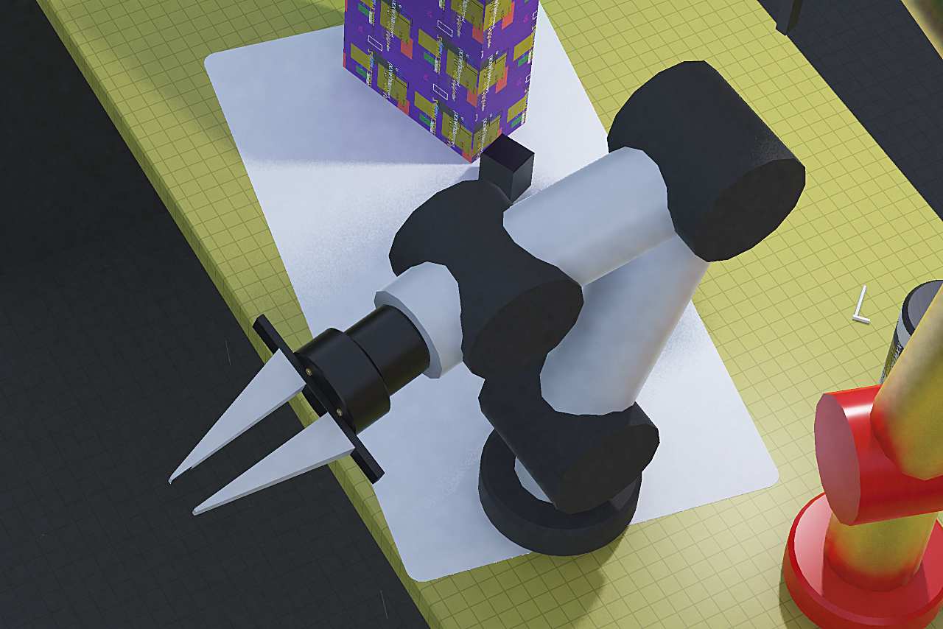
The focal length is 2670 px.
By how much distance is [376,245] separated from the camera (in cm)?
220.0

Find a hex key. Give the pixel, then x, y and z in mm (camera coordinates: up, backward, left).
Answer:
(859, 306), at (6, -2186, -317)

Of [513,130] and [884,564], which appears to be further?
[513,130]

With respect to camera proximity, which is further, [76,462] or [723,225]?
[76,462]

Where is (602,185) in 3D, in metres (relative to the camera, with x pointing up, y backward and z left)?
(0.087, -1.803, -0.088)

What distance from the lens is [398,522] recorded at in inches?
80.17

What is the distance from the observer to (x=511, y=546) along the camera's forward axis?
6.657 ft

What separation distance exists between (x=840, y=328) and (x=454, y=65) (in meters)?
0.38

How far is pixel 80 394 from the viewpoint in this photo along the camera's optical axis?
306.6 centimetres

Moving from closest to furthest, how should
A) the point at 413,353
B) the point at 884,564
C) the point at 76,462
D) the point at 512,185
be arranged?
the point at 413,353 < the point at 884,564 < the point at 512,185 < the point at 76,462

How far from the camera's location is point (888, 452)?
6.032 ft

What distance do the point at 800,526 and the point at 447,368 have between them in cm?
35.4

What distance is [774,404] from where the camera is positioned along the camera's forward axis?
212.5 centimetres

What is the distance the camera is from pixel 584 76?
7.640 ft

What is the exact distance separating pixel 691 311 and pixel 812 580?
0.939 ft

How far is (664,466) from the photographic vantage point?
2.08 meters

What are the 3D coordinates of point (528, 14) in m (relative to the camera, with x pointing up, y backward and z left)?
(0.244, -2.173, -0.046)

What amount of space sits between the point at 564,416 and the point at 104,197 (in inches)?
52.54
